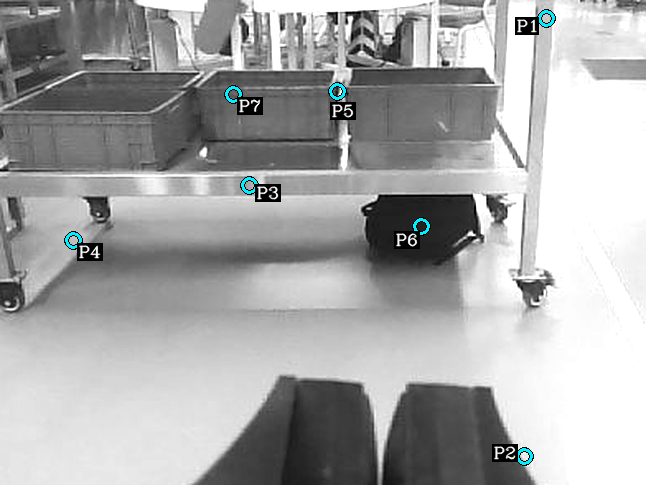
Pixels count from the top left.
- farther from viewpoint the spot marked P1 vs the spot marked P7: spot marked P7
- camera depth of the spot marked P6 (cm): 247
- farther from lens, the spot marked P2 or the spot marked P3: spot marked P3
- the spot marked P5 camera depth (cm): 246
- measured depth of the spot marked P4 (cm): 280
